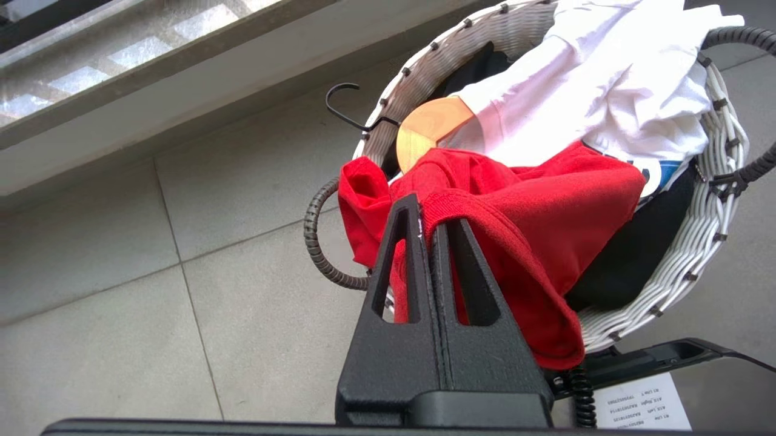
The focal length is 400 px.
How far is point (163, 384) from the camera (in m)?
0.842
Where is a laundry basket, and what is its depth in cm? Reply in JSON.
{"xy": [510, 25], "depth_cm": 41.6}
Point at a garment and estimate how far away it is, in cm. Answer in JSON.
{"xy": [613, 280], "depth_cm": 38.1}
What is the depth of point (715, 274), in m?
0.640
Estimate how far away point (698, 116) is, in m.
0.352
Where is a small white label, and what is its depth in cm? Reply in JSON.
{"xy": [637, 404], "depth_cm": 43.6}
